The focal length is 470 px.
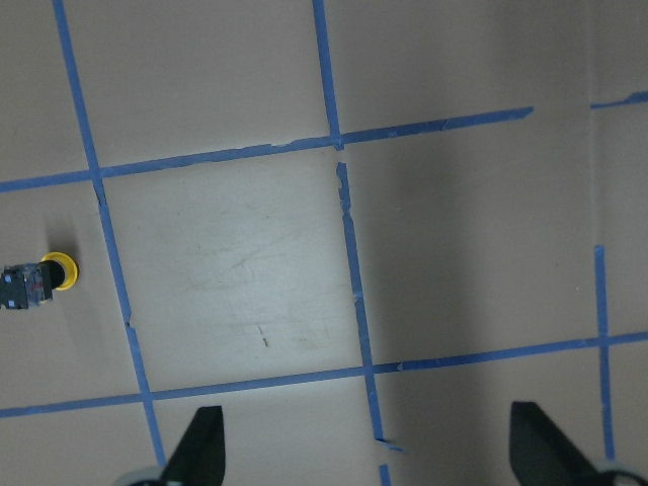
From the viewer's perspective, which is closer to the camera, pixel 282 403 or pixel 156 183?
pixel 156 183

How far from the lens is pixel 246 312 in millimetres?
485

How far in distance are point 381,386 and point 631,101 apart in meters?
0.367

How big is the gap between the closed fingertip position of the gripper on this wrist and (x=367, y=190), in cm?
31.9

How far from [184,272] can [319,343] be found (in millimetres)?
156

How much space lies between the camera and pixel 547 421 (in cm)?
12.9

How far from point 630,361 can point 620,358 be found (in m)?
0.011

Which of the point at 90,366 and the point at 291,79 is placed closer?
the point at 291,79

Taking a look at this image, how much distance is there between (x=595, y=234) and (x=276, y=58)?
351 millimetres

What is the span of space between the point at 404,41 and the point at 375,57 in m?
0.030

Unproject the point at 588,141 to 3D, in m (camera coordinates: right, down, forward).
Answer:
(0.248, -0.098, 0.444)

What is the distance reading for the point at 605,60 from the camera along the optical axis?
43.0 centimetres

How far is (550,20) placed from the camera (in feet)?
1.395

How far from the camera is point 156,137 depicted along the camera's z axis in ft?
1.492

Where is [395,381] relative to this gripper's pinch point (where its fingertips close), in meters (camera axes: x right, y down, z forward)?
(0.060, 0.086, 0.334)

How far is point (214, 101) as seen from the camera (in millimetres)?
447

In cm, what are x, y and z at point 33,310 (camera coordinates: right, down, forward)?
(-30.8, 6.9, 49.3)

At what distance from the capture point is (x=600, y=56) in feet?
1.409

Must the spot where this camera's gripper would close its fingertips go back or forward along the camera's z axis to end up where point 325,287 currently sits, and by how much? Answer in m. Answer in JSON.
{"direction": "forward", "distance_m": 0.317}

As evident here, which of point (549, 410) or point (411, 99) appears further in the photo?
point (549, 410)

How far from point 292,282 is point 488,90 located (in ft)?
0.866

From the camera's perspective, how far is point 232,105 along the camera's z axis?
447 millimetres

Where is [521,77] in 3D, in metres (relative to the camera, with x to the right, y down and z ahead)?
(0.181, -0.155, 0.435)

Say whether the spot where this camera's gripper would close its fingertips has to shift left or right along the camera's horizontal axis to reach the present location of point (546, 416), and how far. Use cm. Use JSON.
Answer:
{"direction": "right", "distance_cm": 4.9}

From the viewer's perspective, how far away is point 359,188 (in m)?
0.458
